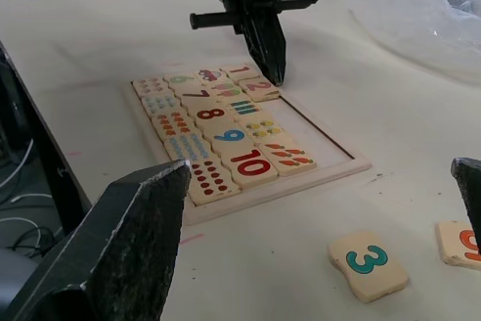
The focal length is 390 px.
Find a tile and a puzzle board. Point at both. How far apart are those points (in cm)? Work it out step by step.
Tile: pixel (373, 274), depth ≈ 18.3 cm
Puzzle board: pixel (267, 150), depth ≈ 26.5 cm
Difference across the image ≈ 8.1 cm
Depth difference = 26.5 - 18.3 = 8.2 cm
Distance = √(difference across the image² + depth difference²) = √(8.1² + 8.2²) = 11.5 cm
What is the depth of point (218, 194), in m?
0.222
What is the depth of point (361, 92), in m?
0.367
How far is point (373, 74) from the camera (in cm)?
40.3
